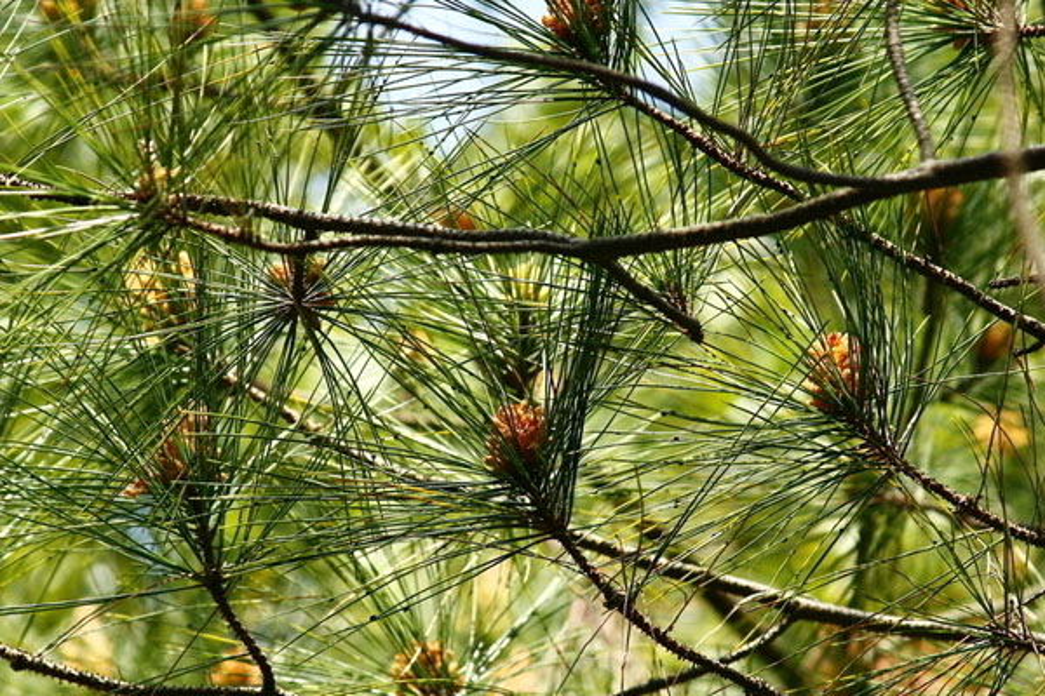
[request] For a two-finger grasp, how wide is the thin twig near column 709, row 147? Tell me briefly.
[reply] Something like 0.8 centimeters.
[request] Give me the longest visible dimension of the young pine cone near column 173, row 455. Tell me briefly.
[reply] It measures roughly 5.7 centimeters.
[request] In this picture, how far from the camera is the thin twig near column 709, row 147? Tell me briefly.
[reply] Around 108.5 centimeters.
